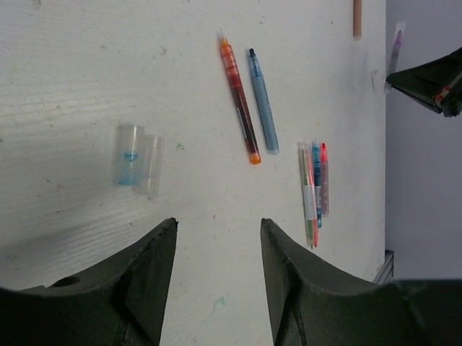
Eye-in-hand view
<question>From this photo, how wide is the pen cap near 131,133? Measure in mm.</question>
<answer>14 mm or so.</answer>
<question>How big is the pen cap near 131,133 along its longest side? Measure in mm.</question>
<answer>It's 39 mm long.</answer>
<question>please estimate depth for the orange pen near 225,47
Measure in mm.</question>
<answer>Somewhere near 234 mm.</answer>
